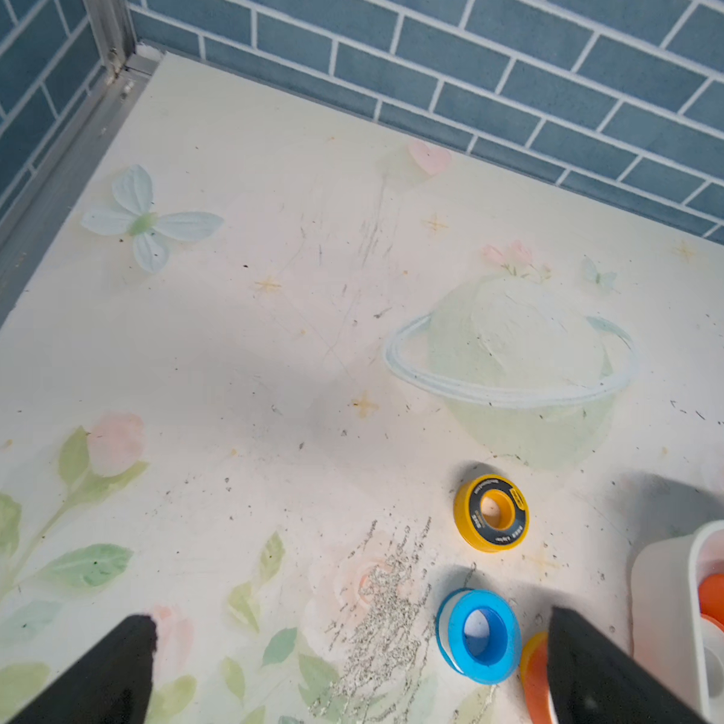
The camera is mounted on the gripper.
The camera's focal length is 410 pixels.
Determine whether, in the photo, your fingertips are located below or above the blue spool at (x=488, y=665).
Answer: The fingertips appear above the blue spool at (x=488, y=665) in the photo.
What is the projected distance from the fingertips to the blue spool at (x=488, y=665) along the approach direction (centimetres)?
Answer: 10 centimetres from the fingertips.
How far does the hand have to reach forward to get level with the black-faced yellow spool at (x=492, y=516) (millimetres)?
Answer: 187 millimetres forward.
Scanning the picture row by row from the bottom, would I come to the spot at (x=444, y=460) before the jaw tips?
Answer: No.
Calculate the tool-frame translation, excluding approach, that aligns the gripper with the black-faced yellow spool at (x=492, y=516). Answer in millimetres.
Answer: The gripper should go 117 millimetres to the right and 148 millimetres down.
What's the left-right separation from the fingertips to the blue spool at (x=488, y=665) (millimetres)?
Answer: 96 millimetres to the right, approximately.
